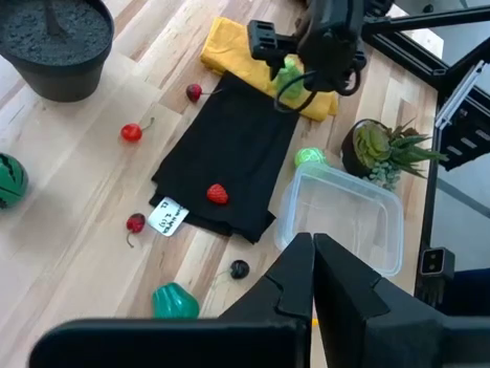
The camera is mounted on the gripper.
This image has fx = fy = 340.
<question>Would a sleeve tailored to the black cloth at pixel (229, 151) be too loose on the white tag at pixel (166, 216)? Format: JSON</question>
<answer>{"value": "yes"}</answer>
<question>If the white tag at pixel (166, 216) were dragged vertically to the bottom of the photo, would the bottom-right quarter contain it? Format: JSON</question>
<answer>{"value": "no"}</answer>
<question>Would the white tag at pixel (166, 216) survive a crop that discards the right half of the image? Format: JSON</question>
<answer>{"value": "yes"}</answer>
